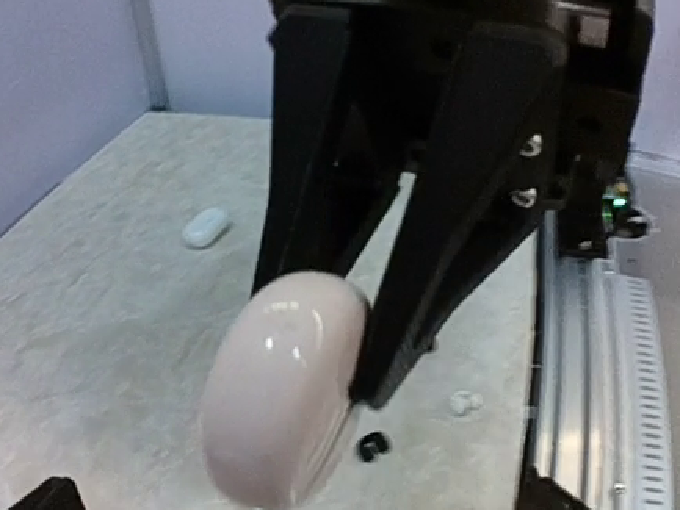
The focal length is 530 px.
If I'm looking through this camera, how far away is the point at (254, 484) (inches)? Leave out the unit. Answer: 3.9
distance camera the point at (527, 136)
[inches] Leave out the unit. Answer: 4.2
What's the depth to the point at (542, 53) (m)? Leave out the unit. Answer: 0.097
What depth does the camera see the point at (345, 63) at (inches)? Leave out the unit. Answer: 4.7
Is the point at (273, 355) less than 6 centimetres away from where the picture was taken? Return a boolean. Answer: False
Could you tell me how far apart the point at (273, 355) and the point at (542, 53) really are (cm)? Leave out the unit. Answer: 7.9
